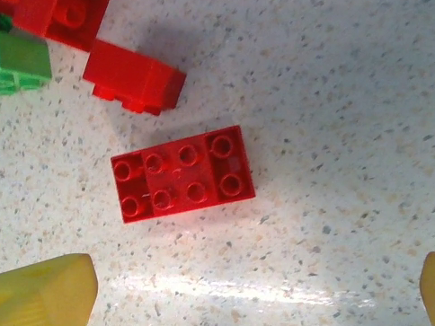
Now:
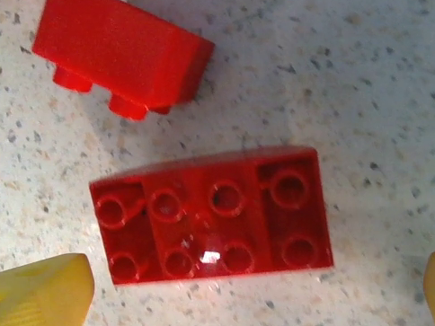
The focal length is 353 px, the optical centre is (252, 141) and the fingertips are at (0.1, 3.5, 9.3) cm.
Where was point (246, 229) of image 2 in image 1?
[200, 174]
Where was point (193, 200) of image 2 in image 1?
[170, 160]
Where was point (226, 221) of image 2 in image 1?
[188, 169]
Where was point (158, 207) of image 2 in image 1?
[149, 165]
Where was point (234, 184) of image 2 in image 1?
[191, 146]
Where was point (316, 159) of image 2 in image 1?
[240, 131]
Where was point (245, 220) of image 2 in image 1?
[199, 168]
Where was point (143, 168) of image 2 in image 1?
[143, 148]
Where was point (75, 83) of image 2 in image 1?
[104, 95]
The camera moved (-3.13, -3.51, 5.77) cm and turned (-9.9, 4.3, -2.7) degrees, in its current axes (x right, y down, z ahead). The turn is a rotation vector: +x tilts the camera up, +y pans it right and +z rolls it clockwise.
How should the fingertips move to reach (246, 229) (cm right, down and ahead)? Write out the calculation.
Match in image 1: (200, 174)
Lens distortion: small
With the camera's turn undone = (200, 174) rotated by (9.9, -4.3, 2.7) degrees = (172, 110)
Disparity in y = 110 - 229 = -119 px
Pixels from centre = 110 - 141 = -31 px
Depth = (focal length * move down - pixels from centre * move ahead) / disparity = (353 * (-3.51) - (-31) * 5.77) / (-119) = (-1239.03 - (-178.87)) / (-119) = -1060.16 / (-119) = 8.9 cm
Right of the camera = (x - centre x) * depth / focal length = (246 - 252) * 8.9 / 353 = -0.2 cm
Down from the camera = (y - centre y) * depth / focal length = (229 - 141) * 8.9 / 353 = 2.2 cm
From the fingertips = (right, down, depth) - fingertips = (-0.2, 2.2, 8.9) - (0.1, 3.5, 9.3) = (-0.3, -1.3, -0.4) cm
Is that point where the fingertips would close? maybe
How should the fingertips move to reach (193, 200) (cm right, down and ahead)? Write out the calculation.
Match in image 1: (170, 160)
Lens distortion: small
With the camera's turn undone = (170, 160) rotated by (9.9, -4.3, 2.7) degrees = (141, 94)
Disparity in y = 94 - 200 = -106 px
Pixels from centre = 94 - 141 = -47 px
Depth = (focal length * move down - pixels from centre * move ahead) / disparity = (353 * (-3.51) - (-47) * 5.77) / (-106) = (-1239.03 - (-271.19)) / (-106) = -967.84 / (-106) = 9.1 cm
Right of the camera = (x - centre x) * depth / focal length = (193 - 252) * 9.1 / 353 = -1.5 cm
Down from the camera = (y - centre y) * depth / focal length = (200 - 141) * 9.1 / 353 = 1.5 cm
From the fingertips = (right, down, depth) - fingertips = (-1.5, 1.5, 9.1) - (0.1, 3.5, 9.3) = (-1.6, -2.0, -0.2) cm
Is that point where the fingertips would close? no
